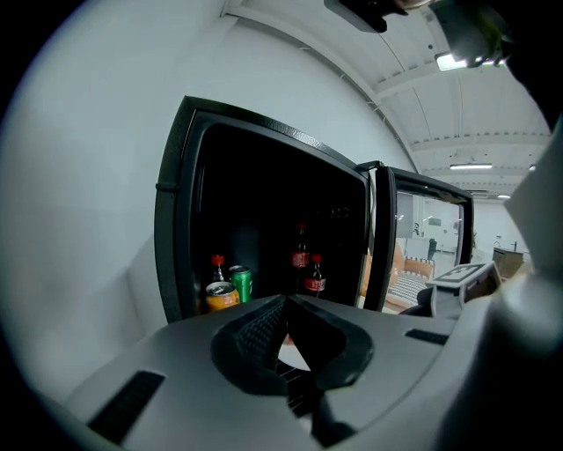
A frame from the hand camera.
Is it pixel (300, 283) or pixel (387, 266) that's farther from the camera? Reply in plain English.
Answer:
Pixel (300, 283) sits farther back.
Find the depth of pixel (371, 121). Answer in cm. Reply in plain English.
Answer:
131.8 cm or so.
depth of the bottles near (303, 258)
Answer in cm. Reply in plain English.
Answer:
36.9 cm, roughly.
Which of pixel (169, 245) and pixel (244, 246) is at the front, depth-wise? Reply in plain English.
Answer:
Pixel (169, 245) is the nearer one.
If I drew a straight line from the bottles near (303, 258) to pixel (300, 283), how long would it be? Answer in cm. Reply in plain English.
Answer:
About 7.2 cm.
